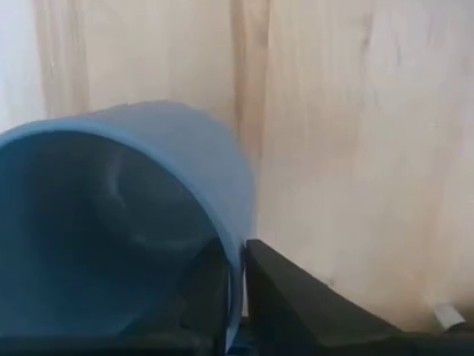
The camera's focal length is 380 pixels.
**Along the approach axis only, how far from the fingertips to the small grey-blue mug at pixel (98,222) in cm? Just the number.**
4.6

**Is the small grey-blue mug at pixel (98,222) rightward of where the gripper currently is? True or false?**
False

